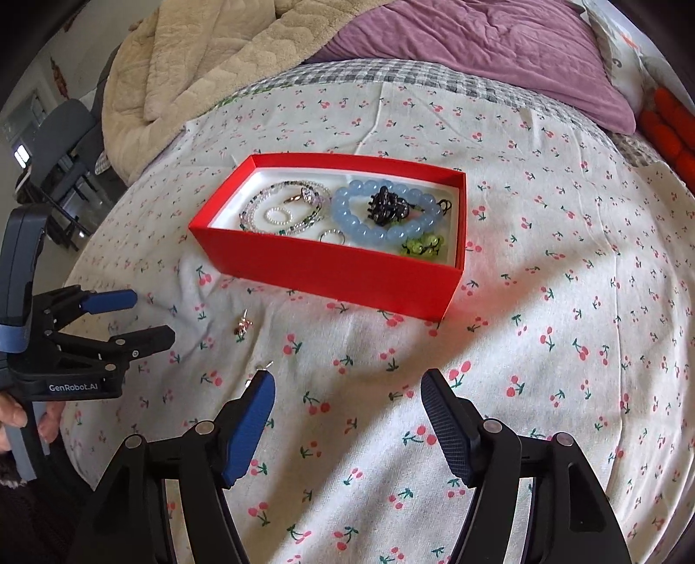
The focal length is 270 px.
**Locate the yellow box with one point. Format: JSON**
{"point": null}

